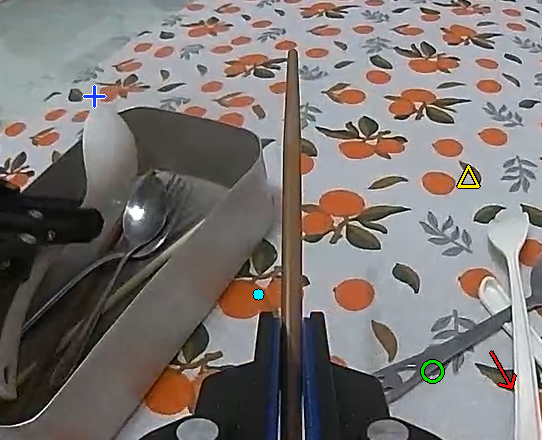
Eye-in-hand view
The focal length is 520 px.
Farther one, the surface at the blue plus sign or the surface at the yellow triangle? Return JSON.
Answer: {"result": "surface at the blue plus sign"}
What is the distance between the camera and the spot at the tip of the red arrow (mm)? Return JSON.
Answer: {"result_mm": 218}
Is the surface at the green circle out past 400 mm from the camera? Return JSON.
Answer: {"result": false}
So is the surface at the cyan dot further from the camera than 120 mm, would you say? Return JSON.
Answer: {"result": true}
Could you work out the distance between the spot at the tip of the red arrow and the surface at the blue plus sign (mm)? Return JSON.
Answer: {"result_mm": 421}
